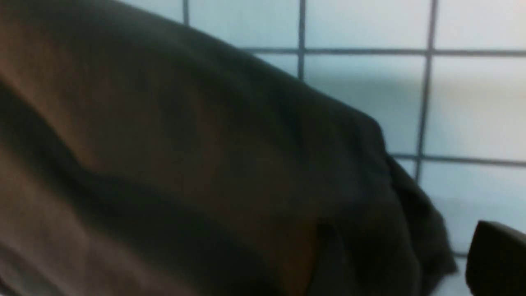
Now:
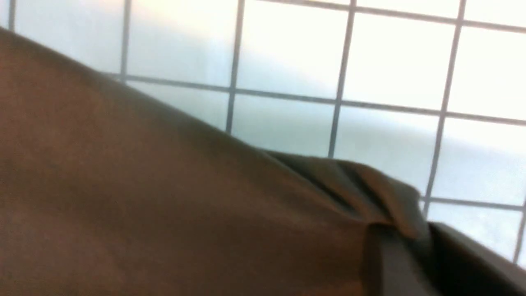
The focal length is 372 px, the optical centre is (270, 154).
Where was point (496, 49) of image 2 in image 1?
out of view
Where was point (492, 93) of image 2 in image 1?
out of view
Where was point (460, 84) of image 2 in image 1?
out of view
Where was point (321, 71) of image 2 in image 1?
out of view
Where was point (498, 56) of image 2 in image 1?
out of view
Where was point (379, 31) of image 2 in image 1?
out of view
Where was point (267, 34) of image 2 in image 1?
out of view
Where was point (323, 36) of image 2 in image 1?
out of view
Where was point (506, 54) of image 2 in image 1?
out of view
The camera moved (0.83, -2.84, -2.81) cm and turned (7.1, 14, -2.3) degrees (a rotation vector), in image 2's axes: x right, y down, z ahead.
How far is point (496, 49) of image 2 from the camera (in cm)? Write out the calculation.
Match in image 1: out of view, so can't triangulate
Depth: about 18.7 cm
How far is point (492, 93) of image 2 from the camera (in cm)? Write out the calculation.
Match in image 1: out of view, so can't triangulate
Depth: about 19.0 cm
